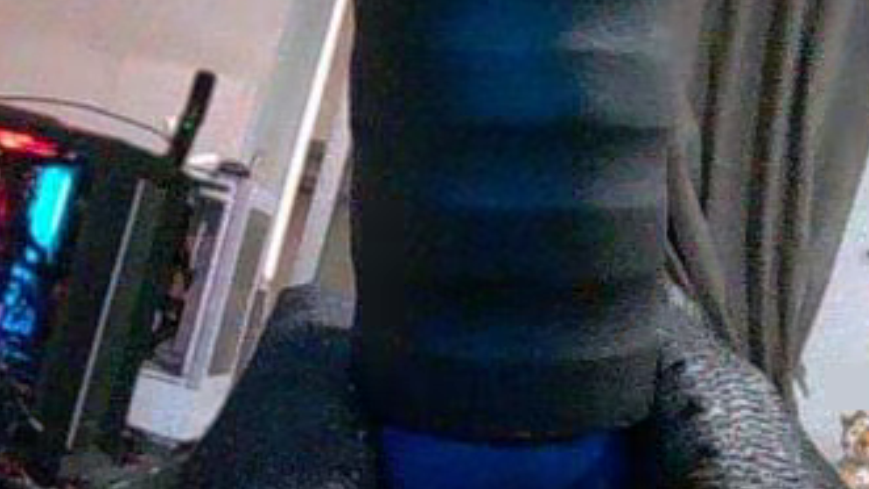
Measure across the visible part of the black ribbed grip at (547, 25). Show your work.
Actual size ~ 2.0 cm
Edges: (359, 22), (669, 27)
Apparent size = sqrt((669 - 359)**2 + (27 - 22)**2) = 310 px
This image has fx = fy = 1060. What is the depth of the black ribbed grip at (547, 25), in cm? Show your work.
Distance = focal length * actual size / apparent size = 1060 * 2.0 / 310 = 6.8 cm
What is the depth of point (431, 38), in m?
0.07
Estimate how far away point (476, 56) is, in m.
0.07
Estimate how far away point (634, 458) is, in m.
0.07
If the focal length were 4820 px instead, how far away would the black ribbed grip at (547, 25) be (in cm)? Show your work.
Distance = focal length * actual size / apparent size = 4820 * 2.0 / 310 = 31.1 cm
